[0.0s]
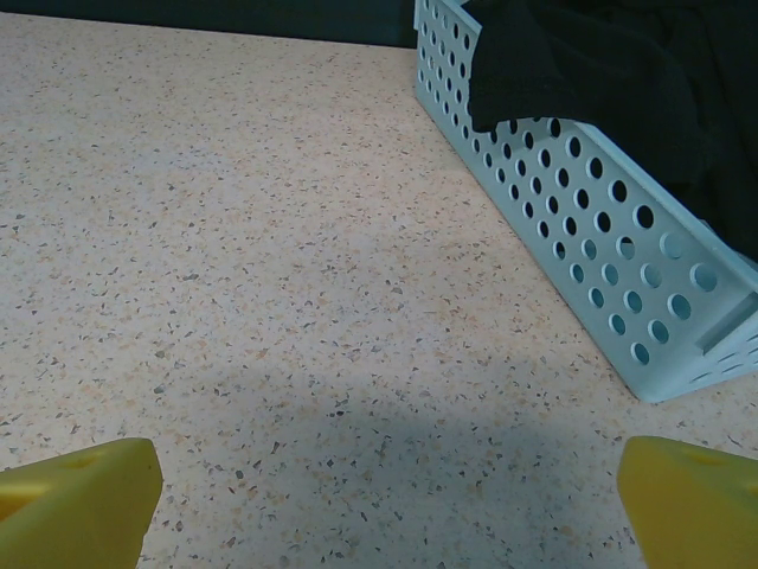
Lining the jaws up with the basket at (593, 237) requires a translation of 8.6 centimeters to the right and 0.6 centimeters up.
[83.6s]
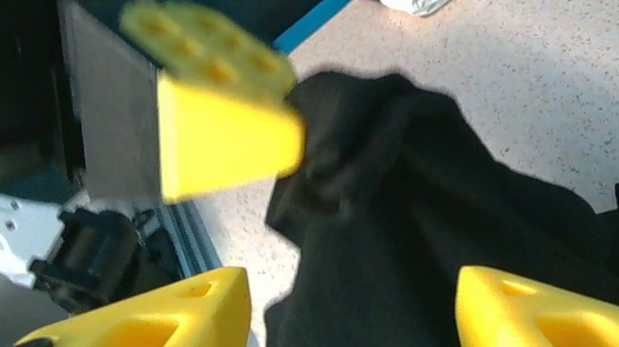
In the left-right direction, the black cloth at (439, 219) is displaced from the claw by 2.7 centimeters to the right.
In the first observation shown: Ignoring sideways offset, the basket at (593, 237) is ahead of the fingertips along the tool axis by 11.4 centimeters.
